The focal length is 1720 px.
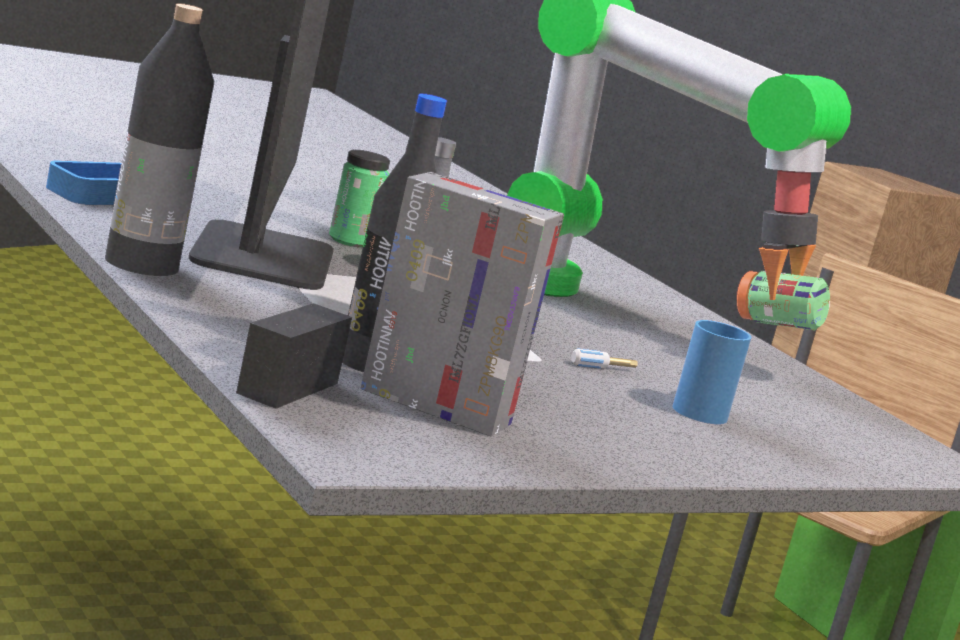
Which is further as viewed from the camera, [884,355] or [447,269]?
[884,355]

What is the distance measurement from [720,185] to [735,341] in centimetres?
350.6

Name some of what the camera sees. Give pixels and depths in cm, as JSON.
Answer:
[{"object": "monitor", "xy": [276, 246], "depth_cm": 223.7}, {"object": "mug", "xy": [711, 372], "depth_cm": 195.4}]

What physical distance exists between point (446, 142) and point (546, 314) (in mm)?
370

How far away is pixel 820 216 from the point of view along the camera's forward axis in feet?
16.326

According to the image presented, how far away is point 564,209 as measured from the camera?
2.322 m

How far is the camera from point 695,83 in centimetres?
220.0

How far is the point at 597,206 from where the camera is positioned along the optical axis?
2.389 m

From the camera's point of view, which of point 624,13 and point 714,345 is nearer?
point 714,345

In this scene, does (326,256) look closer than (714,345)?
No

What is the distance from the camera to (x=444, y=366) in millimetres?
1761

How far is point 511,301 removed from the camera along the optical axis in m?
1.721

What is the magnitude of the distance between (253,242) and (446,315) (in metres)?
0.294

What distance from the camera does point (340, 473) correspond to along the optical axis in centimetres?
156.5

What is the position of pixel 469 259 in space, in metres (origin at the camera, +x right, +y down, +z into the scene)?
(-0.011, -0.061, 1.731)

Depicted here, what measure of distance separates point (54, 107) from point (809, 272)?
2.762 m

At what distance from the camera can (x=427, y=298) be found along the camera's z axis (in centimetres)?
175.5

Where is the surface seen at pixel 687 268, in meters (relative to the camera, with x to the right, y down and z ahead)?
(0.661, -0.164, 5.486)
